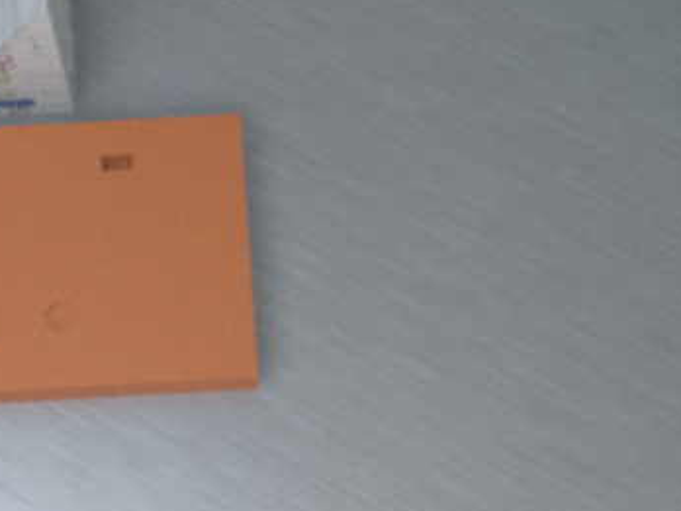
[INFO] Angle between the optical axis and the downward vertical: 17°
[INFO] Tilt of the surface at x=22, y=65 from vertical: 0°
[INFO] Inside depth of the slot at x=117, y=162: 11 mm
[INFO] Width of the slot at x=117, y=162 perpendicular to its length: 9 mm
